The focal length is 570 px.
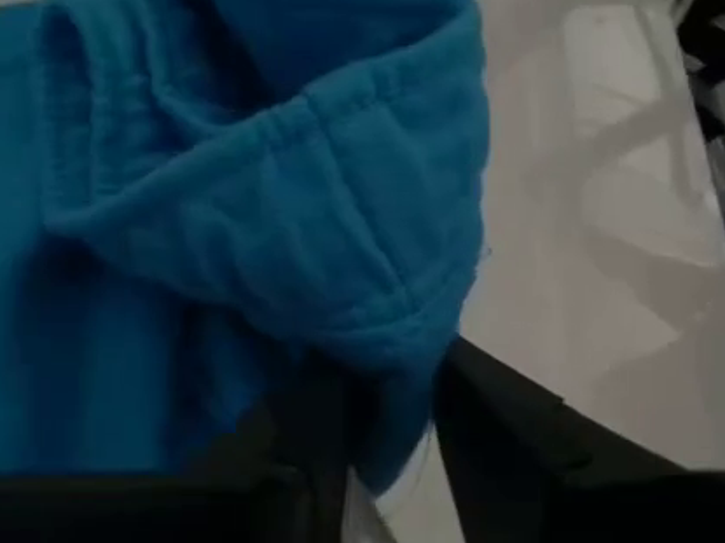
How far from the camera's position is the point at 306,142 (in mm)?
83

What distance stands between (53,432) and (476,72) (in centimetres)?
12.2

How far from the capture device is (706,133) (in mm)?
359

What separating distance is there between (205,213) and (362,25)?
4.4 centimetres

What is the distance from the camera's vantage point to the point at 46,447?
131mm

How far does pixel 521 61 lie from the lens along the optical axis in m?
0.29

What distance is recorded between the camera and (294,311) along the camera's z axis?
0.296ft

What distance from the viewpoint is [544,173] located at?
0.27m

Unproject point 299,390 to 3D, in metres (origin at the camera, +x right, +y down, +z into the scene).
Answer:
(-0.009, 0.017, 0.080)

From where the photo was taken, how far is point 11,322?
133 mm

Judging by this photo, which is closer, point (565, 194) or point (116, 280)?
point (116, 280)

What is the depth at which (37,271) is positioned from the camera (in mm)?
136

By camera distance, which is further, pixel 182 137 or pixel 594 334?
pixel 594 334

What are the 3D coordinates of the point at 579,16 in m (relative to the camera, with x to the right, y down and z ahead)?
(0.131, -0.154, 0.340)

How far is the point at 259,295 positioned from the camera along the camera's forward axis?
93 millimetres

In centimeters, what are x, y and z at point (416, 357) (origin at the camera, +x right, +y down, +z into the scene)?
(0.9, 1.4, 9.1)

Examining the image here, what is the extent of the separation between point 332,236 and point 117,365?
0.253 ft

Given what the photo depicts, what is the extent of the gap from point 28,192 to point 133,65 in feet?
0.17

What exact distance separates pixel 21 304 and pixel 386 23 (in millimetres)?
107

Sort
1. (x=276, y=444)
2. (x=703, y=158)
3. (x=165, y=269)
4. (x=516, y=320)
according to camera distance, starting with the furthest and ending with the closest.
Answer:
(x=703, y=158) → (x=516, y=320) → (x=165, y=269) → (x=276, y=444)

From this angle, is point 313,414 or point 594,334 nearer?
point 313,414

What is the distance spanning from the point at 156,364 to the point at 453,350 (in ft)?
0.24

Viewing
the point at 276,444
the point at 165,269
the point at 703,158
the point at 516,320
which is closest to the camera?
the point at 276,444
